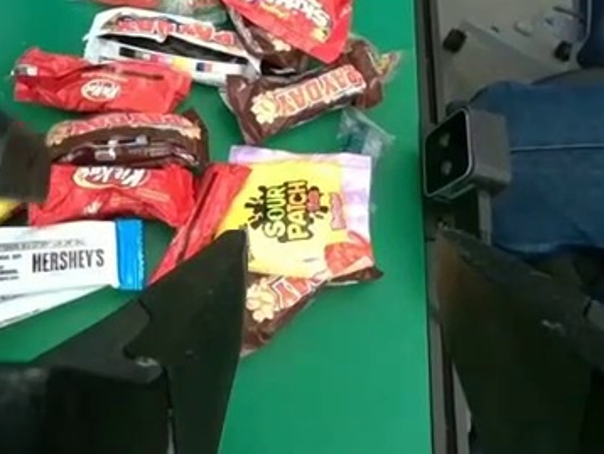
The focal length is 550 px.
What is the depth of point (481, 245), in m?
0.10
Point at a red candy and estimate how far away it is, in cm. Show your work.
Position in the image: (70, 85)
Opposite edges: (12, 73), (184, 97)
Size in the image = √((184 - 12)² + (97 - 73)²) = 174 px
True size ≈ 9.0 cm
Depth = focal length × true size / size in the image = 550 × 9.0 / 174 = 28.4 cm
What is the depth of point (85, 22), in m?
0.32
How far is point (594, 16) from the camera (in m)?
0.94
